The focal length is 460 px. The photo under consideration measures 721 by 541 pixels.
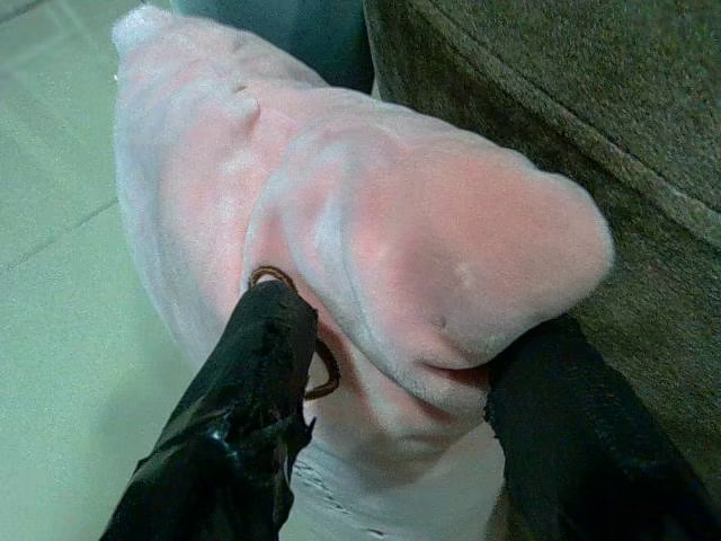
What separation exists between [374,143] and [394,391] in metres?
0.05

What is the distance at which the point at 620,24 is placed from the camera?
0.10 meters

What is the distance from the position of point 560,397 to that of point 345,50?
310 mm

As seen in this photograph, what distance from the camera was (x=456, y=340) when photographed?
0.07 meters

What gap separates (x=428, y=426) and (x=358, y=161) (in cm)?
6.1

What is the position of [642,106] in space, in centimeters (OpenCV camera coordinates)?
(6.2, -3.6, 10.1)

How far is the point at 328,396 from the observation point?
0.12 meters

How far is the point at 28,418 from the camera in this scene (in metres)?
0.50

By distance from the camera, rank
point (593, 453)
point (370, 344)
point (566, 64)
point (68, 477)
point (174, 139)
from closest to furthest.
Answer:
point (593, 453) → point (370, 344) → point (566, 64) → point (174, 139) → point (68, 477)

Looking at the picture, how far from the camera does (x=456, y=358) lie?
7.8 cm

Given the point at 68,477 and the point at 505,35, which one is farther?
the point at 68,477

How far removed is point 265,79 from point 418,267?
0.371 ft

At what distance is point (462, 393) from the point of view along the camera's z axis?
0.08 metres

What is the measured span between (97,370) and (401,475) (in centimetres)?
49.8

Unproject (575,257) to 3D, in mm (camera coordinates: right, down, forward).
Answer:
(33, -2, 71)

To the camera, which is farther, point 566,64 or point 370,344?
point 566,64

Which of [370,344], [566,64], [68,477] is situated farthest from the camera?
[68,477]

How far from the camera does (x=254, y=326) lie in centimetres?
7.6

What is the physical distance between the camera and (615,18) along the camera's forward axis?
0.344 feet

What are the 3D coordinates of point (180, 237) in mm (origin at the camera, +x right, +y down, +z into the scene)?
(-56, -10, 142)

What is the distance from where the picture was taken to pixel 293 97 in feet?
0.46

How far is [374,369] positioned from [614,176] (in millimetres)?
69

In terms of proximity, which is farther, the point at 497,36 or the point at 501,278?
the point at 497,36
